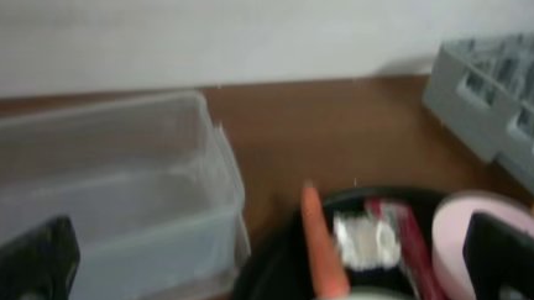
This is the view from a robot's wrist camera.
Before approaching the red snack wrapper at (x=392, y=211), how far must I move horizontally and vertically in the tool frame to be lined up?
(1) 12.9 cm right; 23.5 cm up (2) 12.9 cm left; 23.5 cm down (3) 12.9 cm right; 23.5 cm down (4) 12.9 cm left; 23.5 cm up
(3)

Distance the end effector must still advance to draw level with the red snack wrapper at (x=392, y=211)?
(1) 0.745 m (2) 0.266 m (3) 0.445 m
(2)

